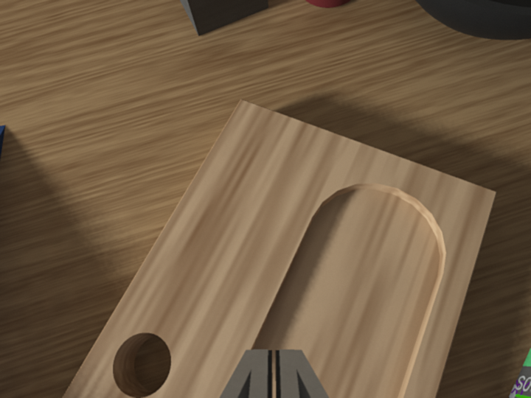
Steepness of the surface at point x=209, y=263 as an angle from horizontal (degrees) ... 0
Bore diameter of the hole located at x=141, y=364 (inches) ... 0.7
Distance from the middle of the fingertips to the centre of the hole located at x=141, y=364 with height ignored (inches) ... 1.7
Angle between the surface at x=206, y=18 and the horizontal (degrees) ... 90
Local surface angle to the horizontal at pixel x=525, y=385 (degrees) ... 90
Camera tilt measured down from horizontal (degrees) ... 68
